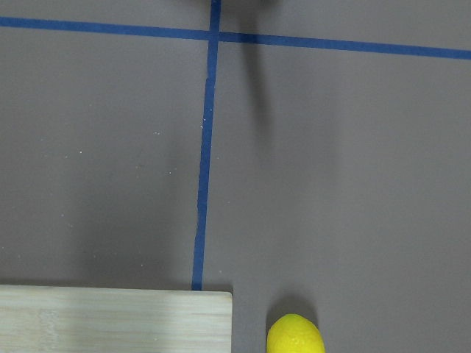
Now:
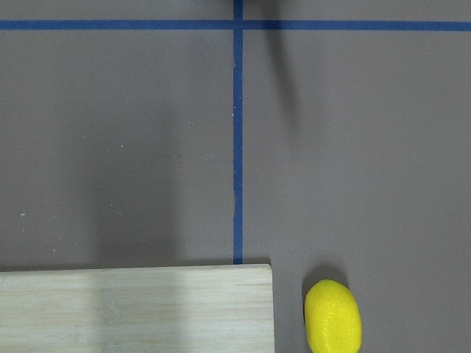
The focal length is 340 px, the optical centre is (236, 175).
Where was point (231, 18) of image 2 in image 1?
[207, 28]
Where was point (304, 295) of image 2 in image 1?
[267, 329]
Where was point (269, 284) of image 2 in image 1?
[228, 315]
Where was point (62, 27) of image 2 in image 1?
[31, 26]
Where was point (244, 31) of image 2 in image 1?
[220, 42]
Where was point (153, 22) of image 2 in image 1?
[126, 27]
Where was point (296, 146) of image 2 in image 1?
[268, 165]
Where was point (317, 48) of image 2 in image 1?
[294, 65]
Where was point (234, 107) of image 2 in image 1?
[204, 119]
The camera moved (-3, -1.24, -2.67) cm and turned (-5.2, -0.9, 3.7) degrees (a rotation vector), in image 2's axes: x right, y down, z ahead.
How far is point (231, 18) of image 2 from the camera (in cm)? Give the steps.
Match in image 1: (207, 28)
Lens distortion: small
Corrected for the turn = (207, 28) rotated by (5.2, 0.9, -3.7) degrees = (200, -8)
Disparity in x = 200 - 231 = -31 px
Pixels from centre = 200 - 236 = -36 px
Depth = (focal length * move right - pixels from centre * move ahead) / disparity = (340 * (-3) - (-36) * (-2.67)) / (-31) = (-1020 - 96.12) / (-31) = -1116.12 / (-31) = 36.0 cm
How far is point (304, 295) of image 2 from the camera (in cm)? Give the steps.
Match in image 1: (267, 329)
Lens distortion: small
Corrected for the turn = (267, 329) rotated by (5.2, 0.9, -3.7) degrees = (280, 291)
Disparity in x = 280 - 304 = -24 px
Pixels from centre = 280 - 236 = 44 px
Depth = (focal length * move right - pixels from centre * move ahead) / disparity = (340 * (-3) - 44 * (-2.67)) / (-24) = (-1020 - (-117.48)) / (-24) = -902.52 / (-24) = 37.6 cm
